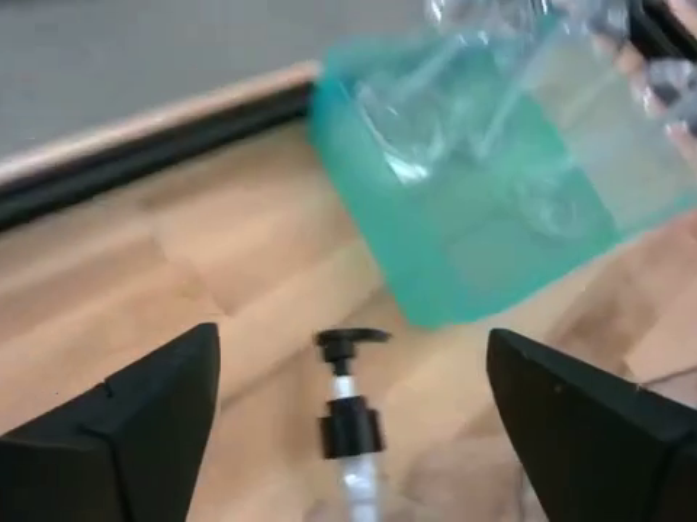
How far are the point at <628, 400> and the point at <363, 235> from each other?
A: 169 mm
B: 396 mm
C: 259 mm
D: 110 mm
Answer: C: 259 mm
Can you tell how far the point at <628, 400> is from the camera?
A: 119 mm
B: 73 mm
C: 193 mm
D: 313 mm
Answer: B: 73 mm
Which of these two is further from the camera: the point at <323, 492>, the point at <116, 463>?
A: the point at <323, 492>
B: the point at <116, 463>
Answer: A: the point at <323, 492>
